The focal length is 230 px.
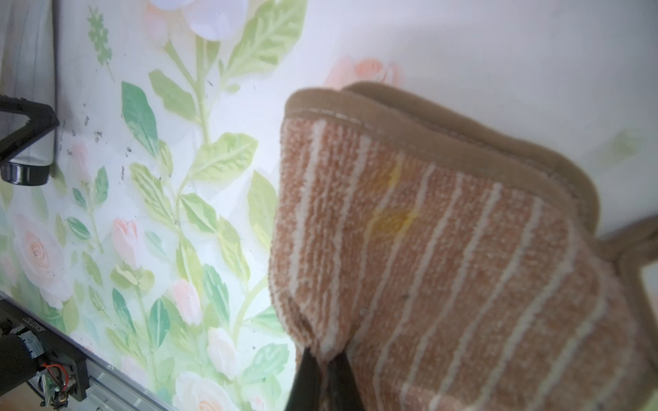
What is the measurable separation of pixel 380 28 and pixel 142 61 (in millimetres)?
162

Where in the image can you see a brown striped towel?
[445, 249]

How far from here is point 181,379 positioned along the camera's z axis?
8.82 inches

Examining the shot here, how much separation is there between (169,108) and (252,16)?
3.23 inches

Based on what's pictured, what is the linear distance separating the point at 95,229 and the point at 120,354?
0.136 metres

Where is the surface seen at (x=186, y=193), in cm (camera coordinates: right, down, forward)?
(-10.2, -1.1, 17.1)

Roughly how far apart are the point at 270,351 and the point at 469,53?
21.0cm

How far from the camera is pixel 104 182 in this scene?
201 mm

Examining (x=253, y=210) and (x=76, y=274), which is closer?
(x=253, y=210)

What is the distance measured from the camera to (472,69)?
100 millimetres

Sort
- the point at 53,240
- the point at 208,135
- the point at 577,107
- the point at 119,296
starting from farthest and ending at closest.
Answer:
1. the point at 53,240
2. the point at 119,296
3. the point at 208,135
4. the point at 577,107

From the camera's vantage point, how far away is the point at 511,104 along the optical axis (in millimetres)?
98

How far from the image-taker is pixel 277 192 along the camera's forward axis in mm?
146

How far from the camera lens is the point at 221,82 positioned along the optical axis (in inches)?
5.62

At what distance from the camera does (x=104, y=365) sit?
27.6 centimetres

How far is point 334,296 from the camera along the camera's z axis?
3.39 inches

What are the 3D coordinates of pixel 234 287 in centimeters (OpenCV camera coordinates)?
(-6.7, 5.4, 17.4)
